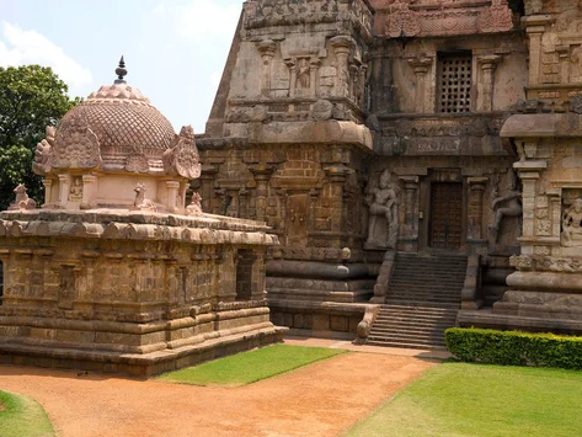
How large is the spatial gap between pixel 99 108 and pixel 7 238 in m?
3.21

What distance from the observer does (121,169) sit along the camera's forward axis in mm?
15872

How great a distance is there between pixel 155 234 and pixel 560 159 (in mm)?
10928

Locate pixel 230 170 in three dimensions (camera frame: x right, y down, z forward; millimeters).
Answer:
(-1850, -1472, 25056)

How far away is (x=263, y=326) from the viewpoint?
19692 mm

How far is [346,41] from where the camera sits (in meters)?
23.5

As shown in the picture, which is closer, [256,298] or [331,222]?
[256,298]

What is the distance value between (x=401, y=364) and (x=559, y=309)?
4.75 metres

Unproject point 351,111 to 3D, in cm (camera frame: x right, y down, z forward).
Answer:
(178, -315, 2416)

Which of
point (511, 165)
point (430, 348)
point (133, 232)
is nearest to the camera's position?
point (133, 232)

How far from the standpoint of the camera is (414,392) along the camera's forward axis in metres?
13.9

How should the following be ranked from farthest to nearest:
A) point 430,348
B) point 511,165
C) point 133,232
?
point 511,165, point 430,348, point 133,232

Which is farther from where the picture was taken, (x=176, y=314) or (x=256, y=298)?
(x=256, y=298)

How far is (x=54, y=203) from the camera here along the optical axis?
16.1m

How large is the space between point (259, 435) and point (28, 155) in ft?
49.3

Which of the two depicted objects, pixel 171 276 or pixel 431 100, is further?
pixel 431 100

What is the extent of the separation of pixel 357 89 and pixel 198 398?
47.8ft

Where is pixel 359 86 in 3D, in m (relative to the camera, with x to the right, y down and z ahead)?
(2.12, -4.05, 25.25)

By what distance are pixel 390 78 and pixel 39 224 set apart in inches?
582

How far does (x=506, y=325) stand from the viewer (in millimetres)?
19576

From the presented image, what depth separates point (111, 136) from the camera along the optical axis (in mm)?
16021

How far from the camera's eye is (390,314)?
73.3 ft

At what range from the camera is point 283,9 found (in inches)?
965
